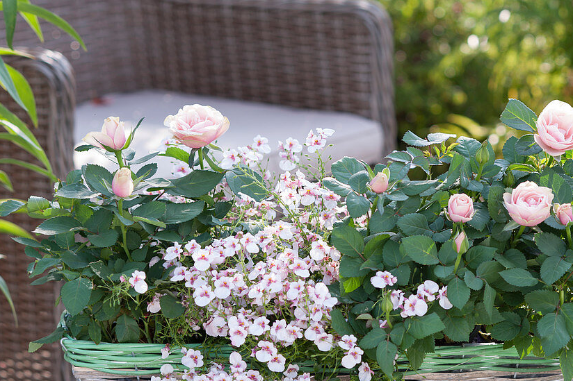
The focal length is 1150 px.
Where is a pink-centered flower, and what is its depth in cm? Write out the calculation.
Location: (197, 125)
Edge pixels: (164, 124), (229, 124)
Apparent size = 229 − 164 = 65 px
Actual size ≈ 5.5 cm
Distance = focal length × actual size / apparent size = 1150 × 5.5 / 65 = 97.3 cm
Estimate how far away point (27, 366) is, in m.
1.487
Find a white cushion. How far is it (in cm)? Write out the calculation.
Location: (239, 131)
Edge pixels: (76, 120), (381, 134)
Apparent size = √((381 − 76)² + (134 − 120)²) = 305 px
Actual size ≈ 46.6 cm
Distance = focal length × actual size / apparent size = 1150 × 46.6 / 305 = 175.7 cm
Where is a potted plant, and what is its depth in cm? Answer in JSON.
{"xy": [340, 293], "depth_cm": 95.4}
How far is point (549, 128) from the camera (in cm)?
93.8
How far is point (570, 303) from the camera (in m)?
0.931
